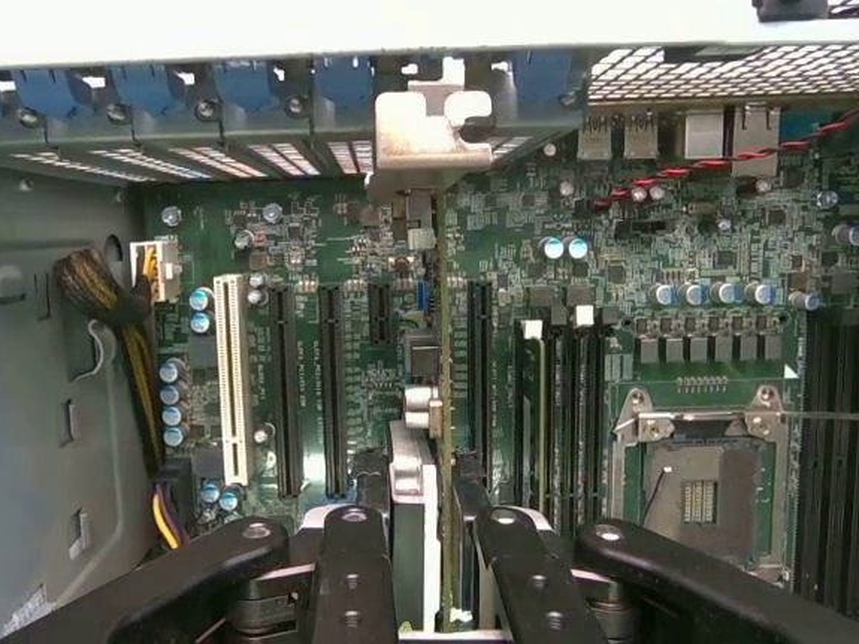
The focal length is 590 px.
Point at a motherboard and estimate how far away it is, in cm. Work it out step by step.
Location: (638, 322)
Edges: (161, 364), (847, 360)
Size in the image = √((847 - 161)² + (364 - 360)²) = 686 px
Actual size ≈ 28.7 cm
Distance from the camera = focal length × actual size / size in the image = 590 × 28.7 / 686 = 24.7 cm
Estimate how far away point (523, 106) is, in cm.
13.1
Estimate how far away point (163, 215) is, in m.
0.24
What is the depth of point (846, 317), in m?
0.23
